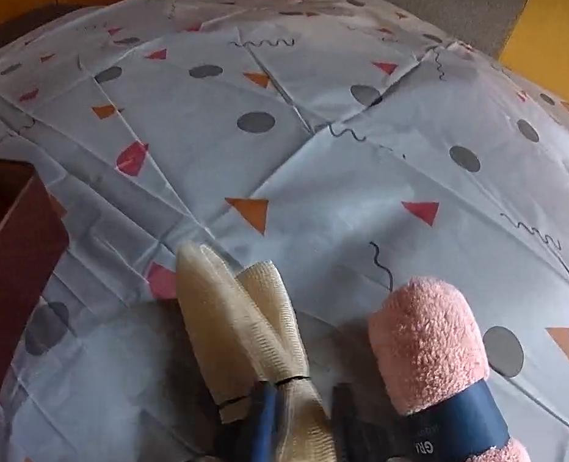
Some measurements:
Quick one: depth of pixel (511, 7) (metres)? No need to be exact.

0.53 m

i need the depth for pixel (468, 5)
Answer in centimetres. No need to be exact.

58 cm

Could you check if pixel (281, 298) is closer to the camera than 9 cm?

no

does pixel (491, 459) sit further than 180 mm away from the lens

no

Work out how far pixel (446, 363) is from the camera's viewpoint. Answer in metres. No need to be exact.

0.13 m

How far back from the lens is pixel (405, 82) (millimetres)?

337 mm

